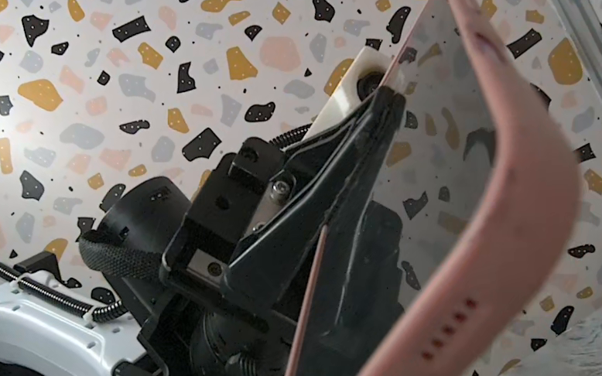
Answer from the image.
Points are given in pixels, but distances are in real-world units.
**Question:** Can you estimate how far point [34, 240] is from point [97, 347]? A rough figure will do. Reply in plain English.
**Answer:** ~49 centimetres

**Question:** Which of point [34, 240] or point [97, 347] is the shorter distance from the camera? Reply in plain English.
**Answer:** Going with point [97, 347].

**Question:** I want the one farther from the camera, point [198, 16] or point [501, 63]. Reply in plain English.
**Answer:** My answer is point [198, 16].

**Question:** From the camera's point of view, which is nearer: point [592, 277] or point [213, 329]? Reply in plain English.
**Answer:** Point [213, 329] is closer to the camera.

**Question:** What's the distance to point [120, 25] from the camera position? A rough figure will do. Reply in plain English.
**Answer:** Approximately 79 centimetres.

